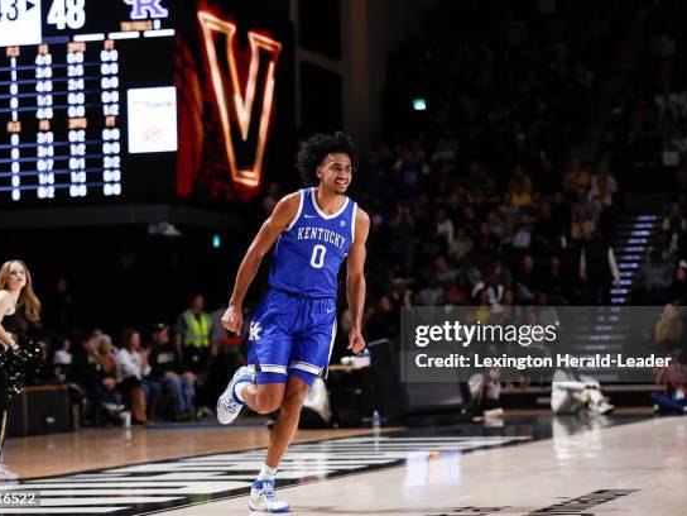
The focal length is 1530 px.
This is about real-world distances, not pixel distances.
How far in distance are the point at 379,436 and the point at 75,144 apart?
5.95 meters

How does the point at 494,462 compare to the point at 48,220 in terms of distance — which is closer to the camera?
the point at 494,462

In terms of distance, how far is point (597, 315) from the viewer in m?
21.0

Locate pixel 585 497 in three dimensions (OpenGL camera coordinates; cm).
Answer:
(129, -127, -818)

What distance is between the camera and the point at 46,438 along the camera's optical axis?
17.5 m

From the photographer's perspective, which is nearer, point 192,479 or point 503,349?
point 192,479

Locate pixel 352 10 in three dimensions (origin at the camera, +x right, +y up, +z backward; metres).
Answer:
(0.18, 4.63, -28.77)

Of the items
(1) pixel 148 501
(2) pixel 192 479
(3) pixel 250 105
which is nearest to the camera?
(1) pixel 148 501

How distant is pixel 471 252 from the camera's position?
23501mm

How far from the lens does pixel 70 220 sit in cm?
1969

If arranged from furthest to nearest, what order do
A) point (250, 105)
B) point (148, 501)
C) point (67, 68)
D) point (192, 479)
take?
point (250, 105)
point (67, 68)
point (192, 479)
point (148, 501)

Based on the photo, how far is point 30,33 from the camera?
60.1 ft

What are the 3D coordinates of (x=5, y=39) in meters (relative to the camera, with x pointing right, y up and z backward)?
(-4.00, 2.58, -18.16)

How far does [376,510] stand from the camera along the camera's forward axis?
786 cm

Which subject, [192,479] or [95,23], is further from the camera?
[95,23]

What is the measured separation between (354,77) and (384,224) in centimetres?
485

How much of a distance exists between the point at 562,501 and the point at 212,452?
19.9 ft

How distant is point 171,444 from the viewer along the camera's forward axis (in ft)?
49.3

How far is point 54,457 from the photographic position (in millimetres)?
13893

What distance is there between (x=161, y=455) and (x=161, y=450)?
2.53ft

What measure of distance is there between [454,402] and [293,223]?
987cm

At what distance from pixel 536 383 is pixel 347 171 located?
13.3 m

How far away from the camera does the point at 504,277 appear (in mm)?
21863
